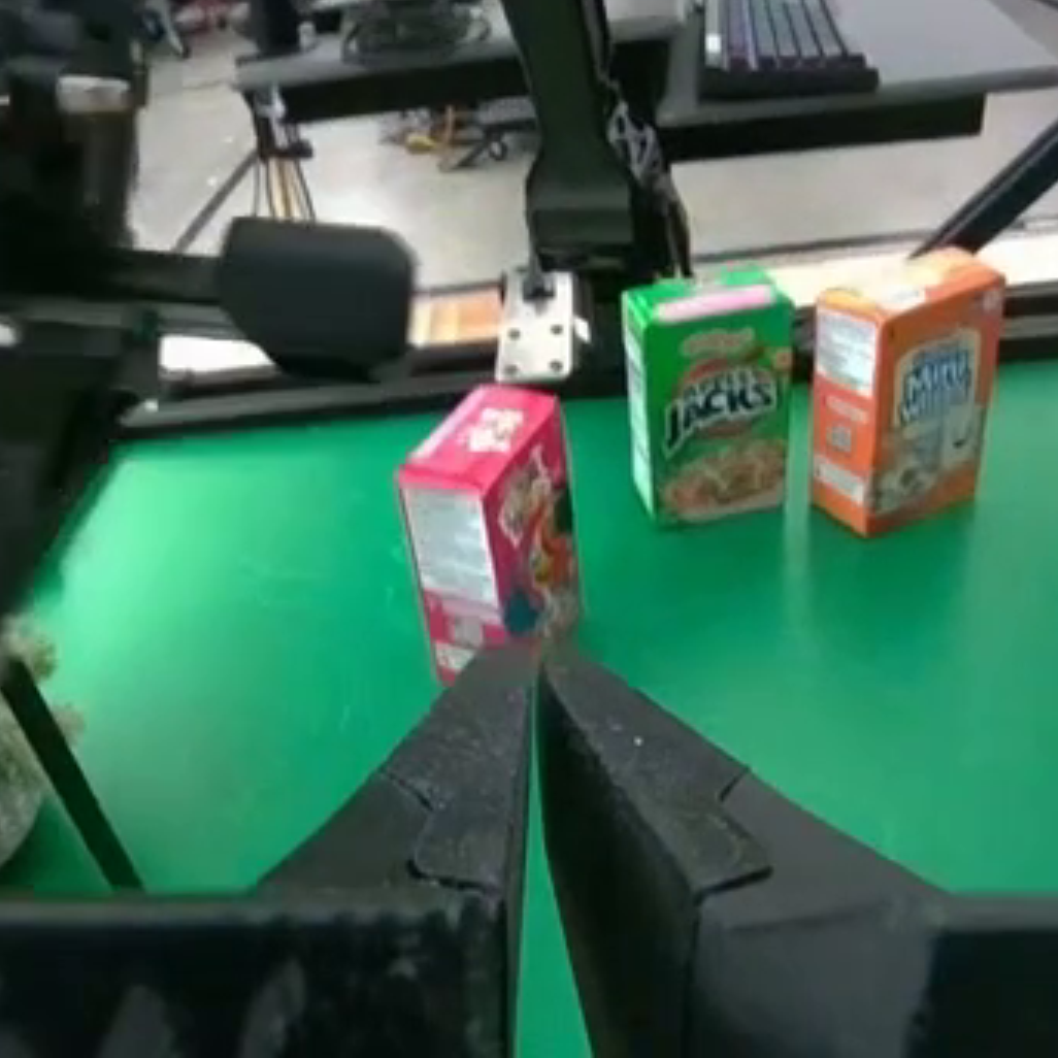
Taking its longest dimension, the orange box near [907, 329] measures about 130 millimeters.
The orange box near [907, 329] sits 442 millimeters from the camera.
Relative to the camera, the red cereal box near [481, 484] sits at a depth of 383 millimeters.
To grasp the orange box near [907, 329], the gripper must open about 82 millimeters.
